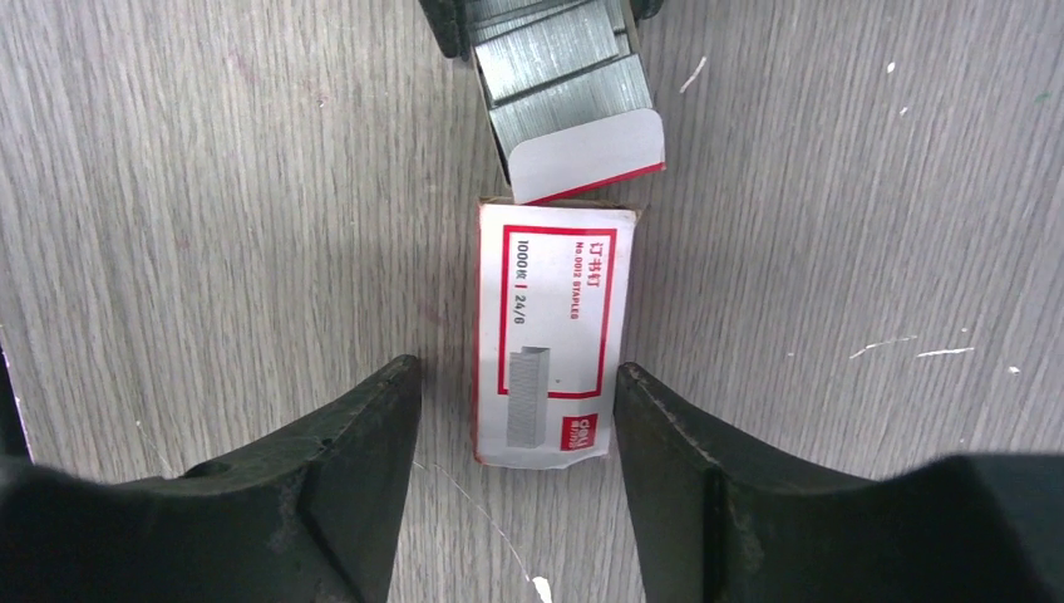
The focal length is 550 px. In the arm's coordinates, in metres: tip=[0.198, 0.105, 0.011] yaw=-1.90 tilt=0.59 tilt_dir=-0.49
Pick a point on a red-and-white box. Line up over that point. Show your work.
Red-and-white box: pixel (556, 250)
Where the gripper would land: (514, 374)
Error right in the picture ≈ 0.008 m
Error up in the picture ≈ 0.036 m
Picture right, in the arm's axes = (cos(yaw), sin(yaw)) = (cos(-1.90), sin(-1.90)) = (-0.323, -0.946)
Picture up, in the arm's axes = (-sin(yaw), cos(yaw)) = (0.946, -0.323)
Move = error right × picture right + error up × picture up = 0.008 × (-0.323, -0.946) + 0.036 × (0.946, -0.323) = (0.031, -0.019) m
New position = tip + move = (0.198, 0.105) + (0.031, -0.019) = (0.229, 0.086) m
Length of the move = √(0.031² + (-0.019)²) = 0.036 m
Lined up before the move (within 0.02 m)? 0.036 ≥ 0.02, so no
